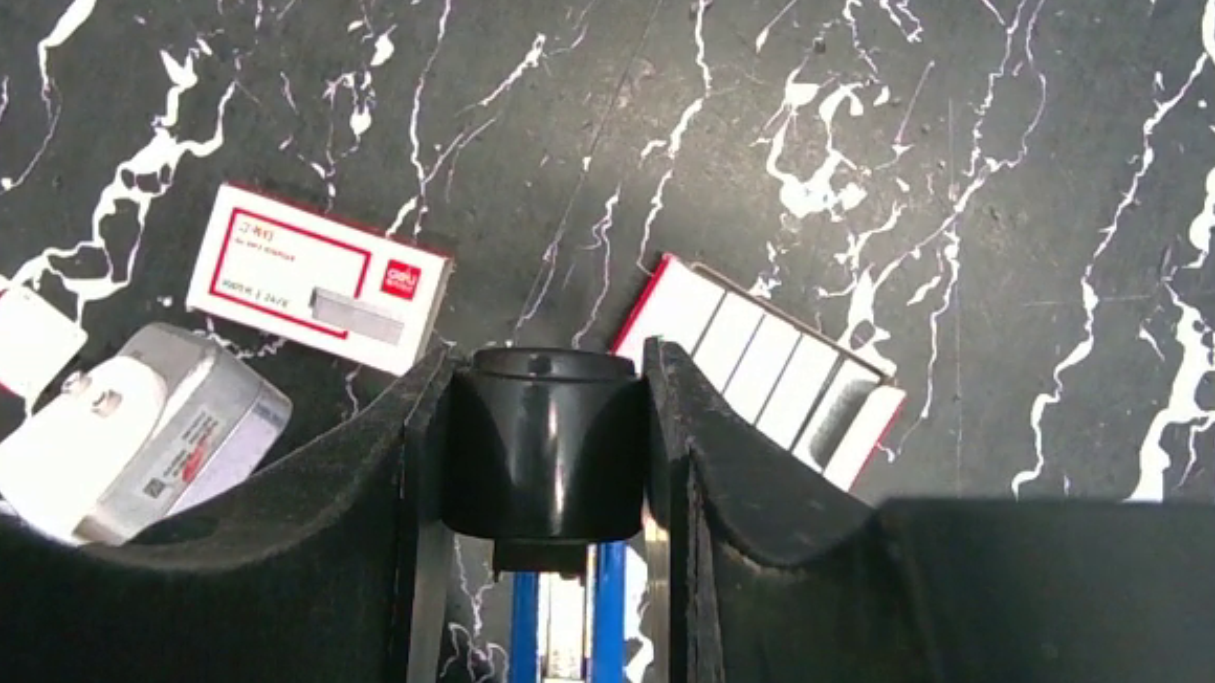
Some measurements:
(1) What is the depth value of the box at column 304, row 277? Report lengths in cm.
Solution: Approx. 25.9 centimeters.
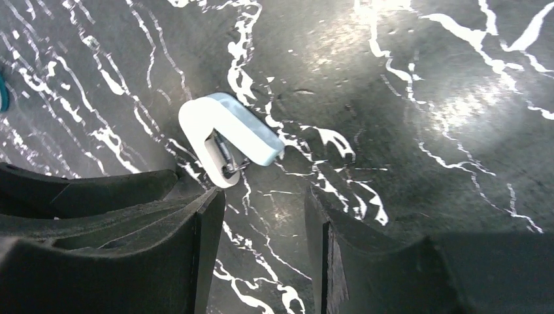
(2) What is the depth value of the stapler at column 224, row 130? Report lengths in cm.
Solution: Approx. 18.3 centimeters.
